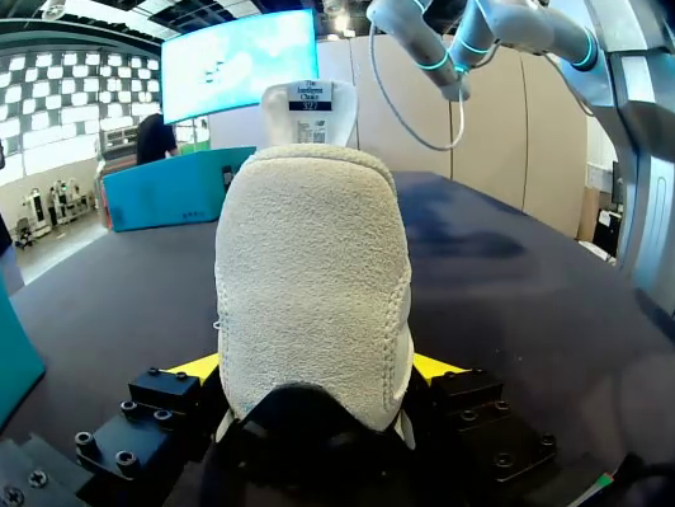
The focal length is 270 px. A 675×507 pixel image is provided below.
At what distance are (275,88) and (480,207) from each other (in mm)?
479

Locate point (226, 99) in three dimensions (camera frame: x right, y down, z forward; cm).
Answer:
(-66.1, -94.4, 134.5)

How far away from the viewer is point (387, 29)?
418 mm

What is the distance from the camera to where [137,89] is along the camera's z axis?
13.706 ft

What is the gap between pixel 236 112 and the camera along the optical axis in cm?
233.2

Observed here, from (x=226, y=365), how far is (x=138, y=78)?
7512 millimetres

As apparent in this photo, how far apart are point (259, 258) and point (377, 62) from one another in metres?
2.38

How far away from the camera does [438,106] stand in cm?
187.4

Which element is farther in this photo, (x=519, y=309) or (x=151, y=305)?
(x=151, y=305)

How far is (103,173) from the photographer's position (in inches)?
80.46

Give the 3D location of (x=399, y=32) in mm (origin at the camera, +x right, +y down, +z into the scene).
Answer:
(142, -466, 416)

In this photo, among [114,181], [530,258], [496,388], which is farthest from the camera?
[114,181]

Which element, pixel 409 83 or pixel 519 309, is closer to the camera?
pixel 519 309

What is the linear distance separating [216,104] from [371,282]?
1740mm

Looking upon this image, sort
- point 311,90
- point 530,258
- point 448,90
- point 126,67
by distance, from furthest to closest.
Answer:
point 126,67 > point 448,90 > point 530,258 > point 311,90

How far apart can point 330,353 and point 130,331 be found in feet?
0.69

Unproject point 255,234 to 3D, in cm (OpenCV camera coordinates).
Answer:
(-2.1, -0.5, 6.7)

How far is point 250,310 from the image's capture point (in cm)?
6.7

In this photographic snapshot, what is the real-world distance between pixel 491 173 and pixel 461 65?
1797mm

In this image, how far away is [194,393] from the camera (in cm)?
6.6

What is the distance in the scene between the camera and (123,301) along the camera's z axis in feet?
0.71

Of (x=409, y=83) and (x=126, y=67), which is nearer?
(x=409, y=83)

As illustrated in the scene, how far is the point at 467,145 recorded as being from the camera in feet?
6.48
